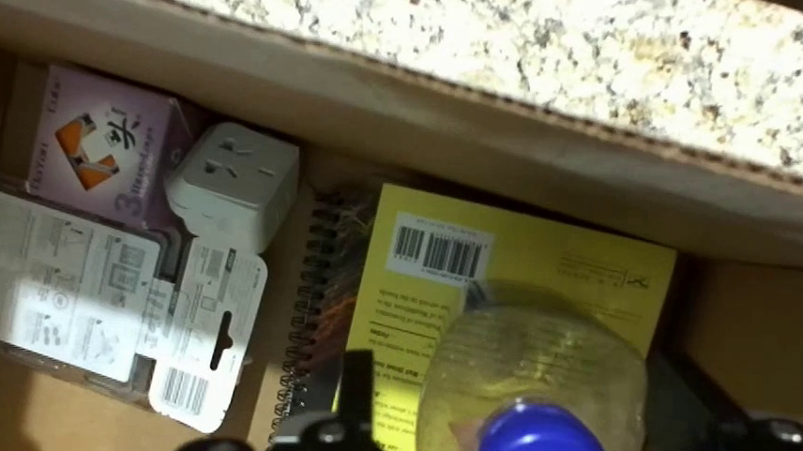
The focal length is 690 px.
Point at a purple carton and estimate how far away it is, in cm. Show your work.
Location: (118, 131)
Edge pixels: (37, 129), (173, 169)
Span in the image = sqrt((173 - 37)^2 + (169 - 129)^2) = 142 px
Real span: about 6.5 cm
Distance = focal length * real span / span in the image = 690 * 6.5 / 142 = 31.6 cm
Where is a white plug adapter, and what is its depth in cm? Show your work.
Location: (234, 180)
Edge pixels: (180, 166), (290, 207)
Span in the image = sqrt((290 - 180)^2 + (207 - 166)^2) = 117 px
Real span: about 5.6 cm
Distance = focal length * real span / span in the image = 690 * 5.6 / 117 = 33.0 cm
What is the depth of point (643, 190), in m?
0.157
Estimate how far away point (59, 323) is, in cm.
37.2
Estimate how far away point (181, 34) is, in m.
0.137
